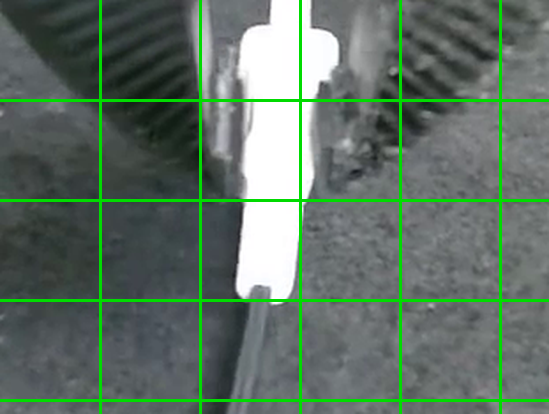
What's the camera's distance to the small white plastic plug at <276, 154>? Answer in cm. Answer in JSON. {"estimate_cm": 12.0}
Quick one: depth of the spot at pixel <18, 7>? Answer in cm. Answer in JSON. {"estimate_cm": 9.1}
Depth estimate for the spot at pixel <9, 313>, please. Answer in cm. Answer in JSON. {"estimate_cm": 10.8}
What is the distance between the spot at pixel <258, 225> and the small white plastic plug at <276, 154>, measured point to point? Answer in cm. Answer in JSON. {"estimate_cm": 1.1}
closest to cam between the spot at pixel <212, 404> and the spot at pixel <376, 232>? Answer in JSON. {"estimate": "spot at pixel <212, 404>"}
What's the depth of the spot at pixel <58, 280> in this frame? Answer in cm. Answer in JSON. {"estimate_cm": 11.2}
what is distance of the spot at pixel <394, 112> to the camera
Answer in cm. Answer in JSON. {"estimate_cm": 11.0}
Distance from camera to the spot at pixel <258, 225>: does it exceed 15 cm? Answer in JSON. {"estimate": false}
